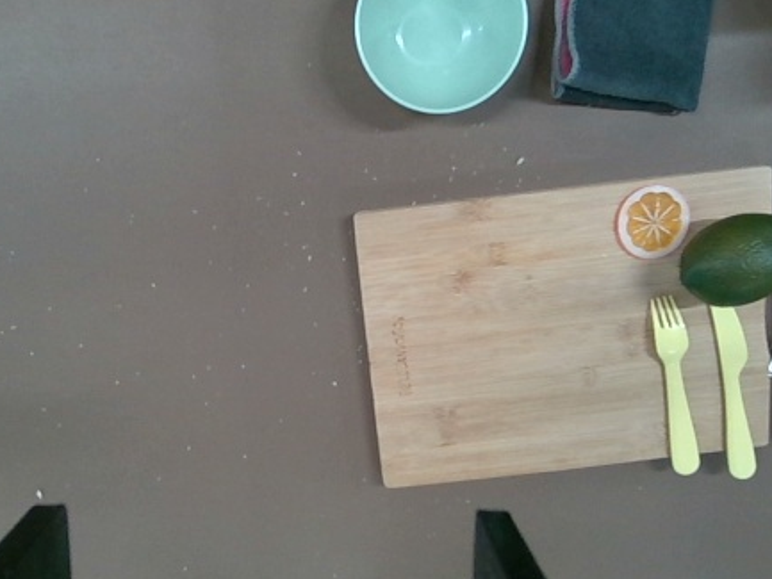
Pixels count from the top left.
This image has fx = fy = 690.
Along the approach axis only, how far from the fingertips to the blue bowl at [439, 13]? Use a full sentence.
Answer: The approach depth from the fingertips to the blue bowl at [439, 13] is about 37 cm.
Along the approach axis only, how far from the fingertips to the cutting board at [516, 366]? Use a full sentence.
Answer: The approach depth from the fingertips to the cutting board at [516, 366] is about 40 cm.
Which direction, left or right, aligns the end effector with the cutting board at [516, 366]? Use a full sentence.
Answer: Compared with the jaws, the cutting board at [516, 366] is off to the right.
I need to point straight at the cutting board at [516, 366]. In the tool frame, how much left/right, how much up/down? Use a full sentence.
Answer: The in-plane displacement from the gripper axis to the cutting board at [516, 366] amounts to 17 cm right and 6 cm down.
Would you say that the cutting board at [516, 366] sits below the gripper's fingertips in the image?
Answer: No.
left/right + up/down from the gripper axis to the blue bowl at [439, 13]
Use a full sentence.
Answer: Aligning the claw with the blue bowl at [439, 13] in the gripper's frame takes 10 cm right and 21 cm up.
